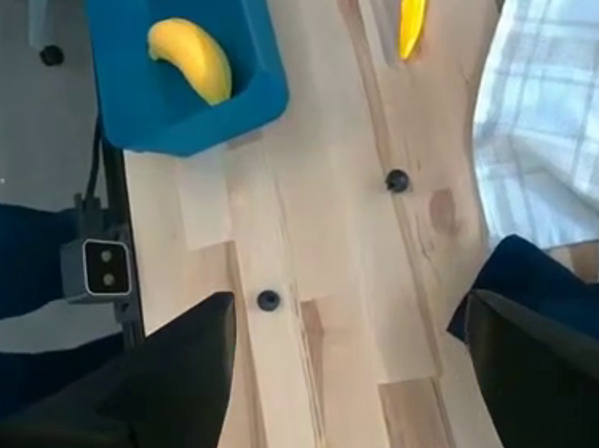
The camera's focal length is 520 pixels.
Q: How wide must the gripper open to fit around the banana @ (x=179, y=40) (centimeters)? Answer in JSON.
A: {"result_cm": 3.4}
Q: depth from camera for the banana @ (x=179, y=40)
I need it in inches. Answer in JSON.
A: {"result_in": 15.4}
